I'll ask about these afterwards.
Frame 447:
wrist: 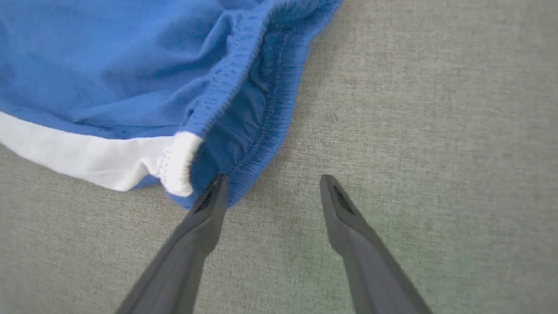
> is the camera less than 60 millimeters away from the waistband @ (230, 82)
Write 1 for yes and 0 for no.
0
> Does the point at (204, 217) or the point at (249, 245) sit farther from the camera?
Farther: the point at (249, 245)
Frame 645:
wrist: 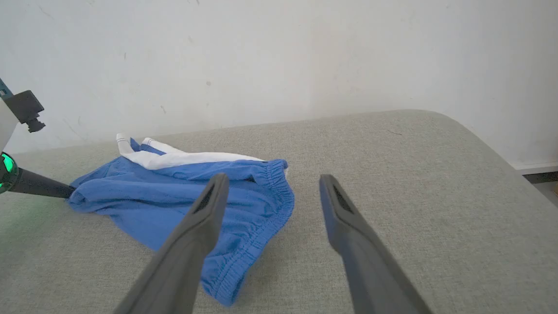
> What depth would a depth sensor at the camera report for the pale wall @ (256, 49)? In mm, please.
It's 469 millimeters away.
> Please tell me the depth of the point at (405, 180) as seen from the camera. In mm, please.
I'd say 267 millimeters.
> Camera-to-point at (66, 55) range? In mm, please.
Approximately 481 millimeters.
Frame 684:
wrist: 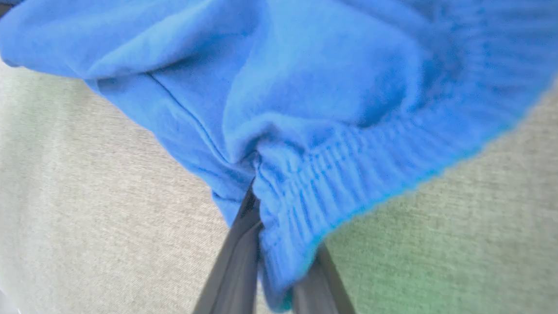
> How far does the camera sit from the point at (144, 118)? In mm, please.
I'd say 138 millimeters.
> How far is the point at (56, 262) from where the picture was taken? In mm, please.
Looks like 178 millimeters.
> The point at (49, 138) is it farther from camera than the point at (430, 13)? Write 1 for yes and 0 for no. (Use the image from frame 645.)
1
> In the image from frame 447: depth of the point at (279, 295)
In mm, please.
That's 109 millimeters.
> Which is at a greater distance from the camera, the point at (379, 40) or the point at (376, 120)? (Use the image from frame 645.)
The point at (379, 40) lies farther out.
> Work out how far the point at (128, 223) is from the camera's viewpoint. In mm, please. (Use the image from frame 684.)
145 millimeters, roughly.
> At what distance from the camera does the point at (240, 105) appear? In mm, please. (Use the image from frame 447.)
Estimated at 118 millimeters.
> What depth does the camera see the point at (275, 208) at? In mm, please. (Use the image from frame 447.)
Approximately 117 millimeters.
